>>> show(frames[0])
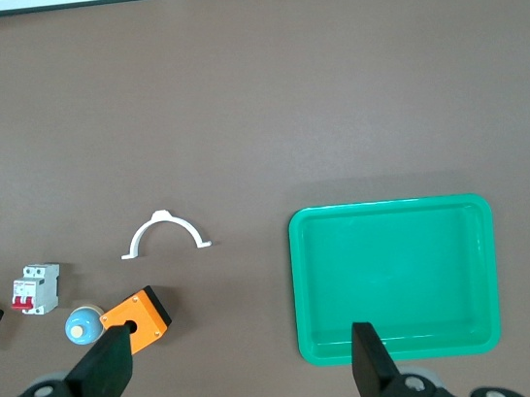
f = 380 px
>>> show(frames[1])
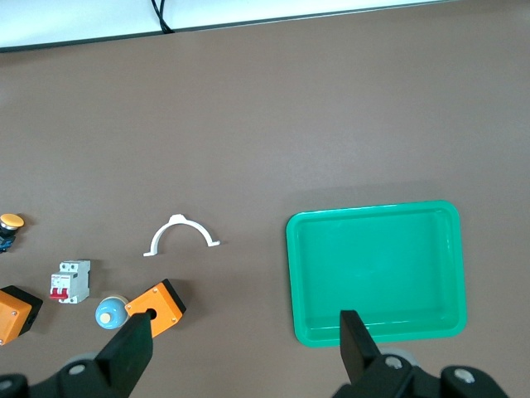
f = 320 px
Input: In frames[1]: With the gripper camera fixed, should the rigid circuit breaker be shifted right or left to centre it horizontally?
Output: Right
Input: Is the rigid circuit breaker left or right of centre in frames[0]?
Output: Left
